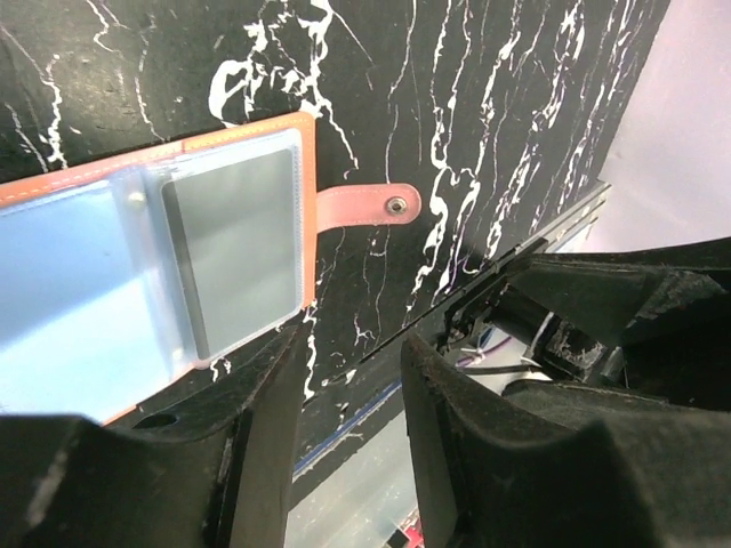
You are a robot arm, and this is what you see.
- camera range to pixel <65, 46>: 0.117 m
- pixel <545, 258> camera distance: 0.180 m
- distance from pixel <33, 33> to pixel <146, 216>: 0.056 m
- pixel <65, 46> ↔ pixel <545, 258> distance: 0.174 m
